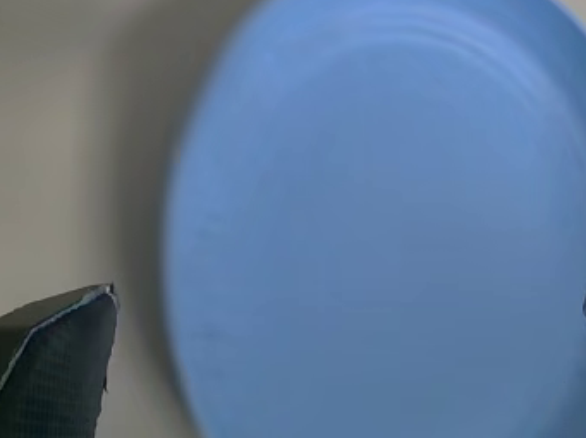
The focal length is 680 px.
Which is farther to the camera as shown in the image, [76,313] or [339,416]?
[339,416]

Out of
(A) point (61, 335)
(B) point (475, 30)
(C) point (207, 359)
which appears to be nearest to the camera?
(A) point (61, 335)

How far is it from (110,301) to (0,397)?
0.032 meters

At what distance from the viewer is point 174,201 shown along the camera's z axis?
159 millimetres

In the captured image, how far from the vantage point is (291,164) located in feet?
0.593

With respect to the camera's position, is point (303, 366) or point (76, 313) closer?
point (76, 313)

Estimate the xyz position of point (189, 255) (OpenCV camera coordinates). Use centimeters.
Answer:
(-2.4, 0.9, 16.0)

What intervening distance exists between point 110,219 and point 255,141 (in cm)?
4.3

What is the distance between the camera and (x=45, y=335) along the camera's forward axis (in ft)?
0.253

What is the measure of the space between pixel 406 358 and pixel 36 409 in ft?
0.425

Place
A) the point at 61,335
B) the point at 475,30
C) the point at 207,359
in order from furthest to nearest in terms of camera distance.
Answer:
the point at 475,30 > the point at 207,359 > the point at 61,335

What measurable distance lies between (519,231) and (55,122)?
147 millimetres

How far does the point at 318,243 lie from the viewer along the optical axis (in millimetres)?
177

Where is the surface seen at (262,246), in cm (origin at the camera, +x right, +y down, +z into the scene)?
(-0.8, 0.7, 17.2)

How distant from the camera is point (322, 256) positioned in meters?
0.177

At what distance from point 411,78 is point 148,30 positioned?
0.258 feet

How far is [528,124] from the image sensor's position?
22.4 cm

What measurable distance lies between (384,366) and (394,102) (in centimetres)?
7.6

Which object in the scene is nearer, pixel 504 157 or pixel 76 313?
pixel 76 313

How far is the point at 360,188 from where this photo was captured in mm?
187

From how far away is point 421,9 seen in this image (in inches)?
8.05

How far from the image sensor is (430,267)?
0.649 feet

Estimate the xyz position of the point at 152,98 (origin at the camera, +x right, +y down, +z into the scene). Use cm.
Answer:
(-3.4, -2.8, 16.3)
